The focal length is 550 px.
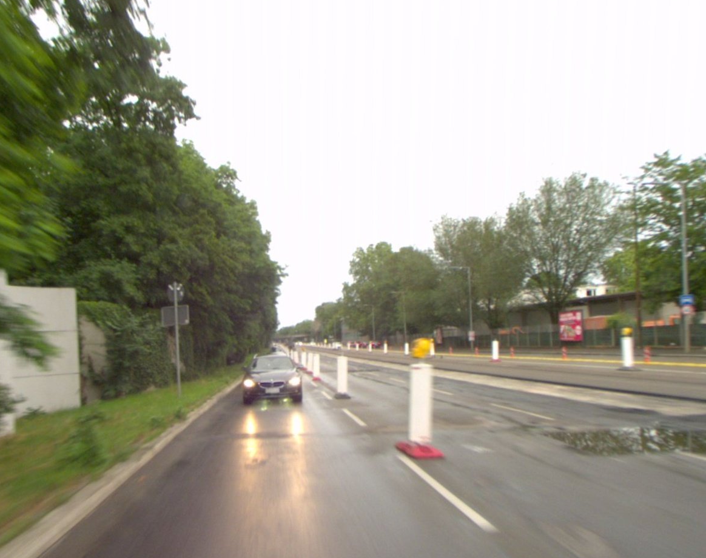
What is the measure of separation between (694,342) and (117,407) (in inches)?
1462

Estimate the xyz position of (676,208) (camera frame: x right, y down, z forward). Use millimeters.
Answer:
(20943, -4255, 41608)

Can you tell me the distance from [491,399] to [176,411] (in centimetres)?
879

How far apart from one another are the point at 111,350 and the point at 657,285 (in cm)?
3524

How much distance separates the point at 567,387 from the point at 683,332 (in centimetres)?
2637

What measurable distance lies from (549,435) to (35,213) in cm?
874

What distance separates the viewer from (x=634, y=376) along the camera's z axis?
20.4 metres

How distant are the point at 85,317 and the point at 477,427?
571 inches

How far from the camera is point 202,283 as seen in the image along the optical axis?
27456 mm

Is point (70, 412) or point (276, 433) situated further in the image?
point (70, 412)

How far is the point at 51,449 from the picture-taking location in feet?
31.0

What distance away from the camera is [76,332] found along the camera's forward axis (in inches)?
710

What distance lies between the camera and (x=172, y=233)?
25121mm

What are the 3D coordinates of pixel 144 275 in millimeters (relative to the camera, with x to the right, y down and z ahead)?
(-9198, -190, 23156)

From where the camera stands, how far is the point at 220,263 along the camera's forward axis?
27.2m

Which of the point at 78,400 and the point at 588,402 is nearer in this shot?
the point at 588,402

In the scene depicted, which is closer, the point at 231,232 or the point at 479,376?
the point at 479,376

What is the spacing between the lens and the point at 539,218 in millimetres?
58552

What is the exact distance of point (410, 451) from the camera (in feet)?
25.0

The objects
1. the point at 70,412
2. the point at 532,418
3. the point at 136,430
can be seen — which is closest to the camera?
the point at 136,430

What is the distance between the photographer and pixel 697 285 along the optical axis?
126ft

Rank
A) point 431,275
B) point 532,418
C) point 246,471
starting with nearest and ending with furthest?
point 246,471, point 532,418, point 431,275

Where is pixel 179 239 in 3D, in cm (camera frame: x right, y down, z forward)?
(-803, -179, 2463)
